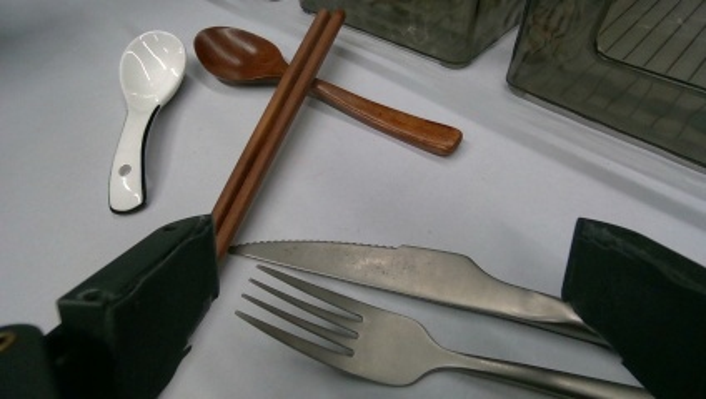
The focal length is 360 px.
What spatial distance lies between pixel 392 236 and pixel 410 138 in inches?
2.12

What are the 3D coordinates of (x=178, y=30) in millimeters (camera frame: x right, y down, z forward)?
(-138, -134, 285)

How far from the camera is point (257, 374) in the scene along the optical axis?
11.8 cm

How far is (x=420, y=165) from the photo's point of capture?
0.167m

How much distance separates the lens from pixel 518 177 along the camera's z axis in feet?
0.513

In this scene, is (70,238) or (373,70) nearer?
(70,238)

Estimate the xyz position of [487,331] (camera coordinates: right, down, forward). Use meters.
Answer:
(0.044, 0.043, 0.118)

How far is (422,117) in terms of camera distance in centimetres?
18.7

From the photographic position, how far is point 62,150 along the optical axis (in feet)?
0.678

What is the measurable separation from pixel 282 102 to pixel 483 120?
10.1cm

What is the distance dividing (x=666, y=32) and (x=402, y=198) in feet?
0.620

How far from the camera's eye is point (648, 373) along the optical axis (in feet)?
0.214

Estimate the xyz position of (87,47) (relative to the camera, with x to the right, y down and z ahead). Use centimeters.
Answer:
(-21.2, -12.2, 28.7)

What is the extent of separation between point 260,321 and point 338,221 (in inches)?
1.95

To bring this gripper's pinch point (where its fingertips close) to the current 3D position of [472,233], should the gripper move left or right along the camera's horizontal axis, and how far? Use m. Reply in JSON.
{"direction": "right", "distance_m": 0.038}

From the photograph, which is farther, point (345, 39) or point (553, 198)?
point (345, 39)

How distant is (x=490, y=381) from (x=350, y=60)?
19.0 centimetres

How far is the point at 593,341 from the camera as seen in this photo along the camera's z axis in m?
0.111

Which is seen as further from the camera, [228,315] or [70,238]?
[70,238]

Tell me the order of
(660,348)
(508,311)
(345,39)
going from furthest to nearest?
(345,39)
(508,311)
(660,348)

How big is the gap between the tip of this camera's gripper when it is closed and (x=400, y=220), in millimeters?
38

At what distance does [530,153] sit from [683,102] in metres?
0.056

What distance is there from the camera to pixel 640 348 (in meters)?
0.067

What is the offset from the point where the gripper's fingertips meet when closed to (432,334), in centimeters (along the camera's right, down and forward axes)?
(1.7, 3.8, 0.7)

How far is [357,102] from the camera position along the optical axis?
7.47 inches

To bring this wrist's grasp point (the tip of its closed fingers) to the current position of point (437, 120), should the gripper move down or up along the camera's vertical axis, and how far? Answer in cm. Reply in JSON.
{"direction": "up", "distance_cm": 4.7}

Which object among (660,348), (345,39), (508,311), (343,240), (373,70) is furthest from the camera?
(345,39)
